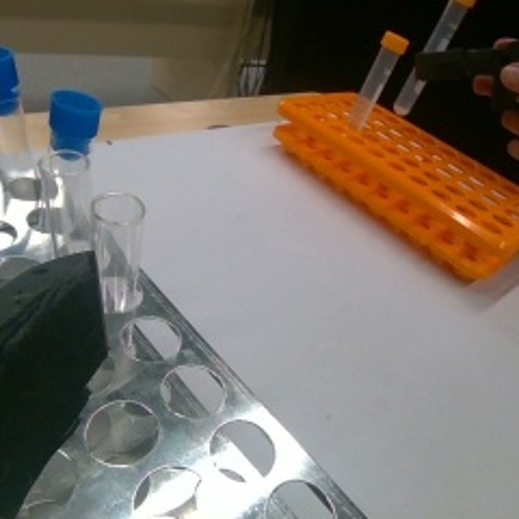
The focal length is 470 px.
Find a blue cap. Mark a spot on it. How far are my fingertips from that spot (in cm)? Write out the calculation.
Where the fingertips would meet: pixel (327, 286), depth ≈ 11.2 cm
Blue cap: pixel (76, 109), depth ≈ 15.4 cm
Ahead = object depth - fingertip depth = 15.4 - 11.2 = 4.2 cm
Right of the fingertips ≈ -7.9 cm
Down from the fingertips ≈ -5.6 cm
Total distance = √(ahead² + right² + down²) = √(4.2² + (-7.9)² + (-5.6)²) = 10.6 cm
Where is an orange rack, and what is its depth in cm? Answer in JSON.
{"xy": [461, 213], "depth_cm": 35.3}
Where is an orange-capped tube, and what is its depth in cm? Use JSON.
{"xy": [394, 44], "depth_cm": 38.3}
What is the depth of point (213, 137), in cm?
44.7
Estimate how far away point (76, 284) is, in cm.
7.8
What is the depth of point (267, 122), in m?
0.559
